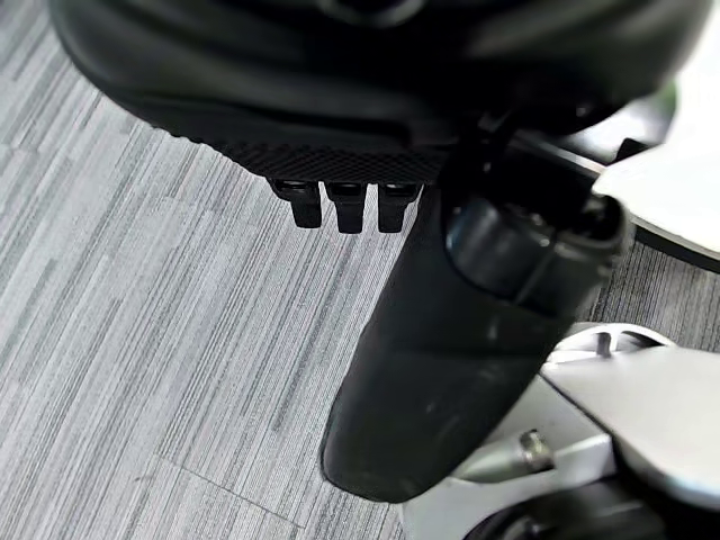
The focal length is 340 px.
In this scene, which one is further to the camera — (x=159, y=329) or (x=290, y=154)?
(x=159, y=329)

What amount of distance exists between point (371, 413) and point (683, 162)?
34.9cm

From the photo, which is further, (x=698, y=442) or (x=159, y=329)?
(x=159, y=329)

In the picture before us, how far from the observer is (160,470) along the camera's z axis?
2.085 feet

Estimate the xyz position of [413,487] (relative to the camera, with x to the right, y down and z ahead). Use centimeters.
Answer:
(0.9, 5.4, 9.0)

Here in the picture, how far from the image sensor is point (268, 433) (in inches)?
24.76

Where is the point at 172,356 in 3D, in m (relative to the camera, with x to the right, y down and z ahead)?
(-0.413, 0.148, 0.686)

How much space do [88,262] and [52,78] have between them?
0.588m

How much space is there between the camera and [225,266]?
2.358 feet

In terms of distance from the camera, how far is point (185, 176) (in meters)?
0.783

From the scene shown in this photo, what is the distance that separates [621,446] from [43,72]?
1.440m

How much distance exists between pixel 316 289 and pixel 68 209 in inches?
25.47

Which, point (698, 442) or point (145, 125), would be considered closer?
point (698, 442)

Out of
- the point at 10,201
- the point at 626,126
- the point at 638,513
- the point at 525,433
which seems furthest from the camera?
the point at 10,201

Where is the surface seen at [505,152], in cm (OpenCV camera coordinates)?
(2.1, -2.1, 5.6)

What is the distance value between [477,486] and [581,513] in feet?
0.112

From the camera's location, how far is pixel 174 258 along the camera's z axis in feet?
2.416

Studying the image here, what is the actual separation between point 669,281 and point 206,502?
0.920 m

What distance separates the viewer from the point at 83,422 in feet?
2.213

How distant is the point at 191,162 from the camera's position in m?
0.789

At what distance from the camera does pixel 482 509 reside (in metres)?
0.110

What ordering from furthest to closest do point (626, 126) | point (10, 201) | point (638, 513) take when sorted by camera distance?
point (10, 201), point (638, 513), point (626, 126)

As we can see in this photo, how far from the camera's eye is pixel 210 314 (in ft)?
2.286
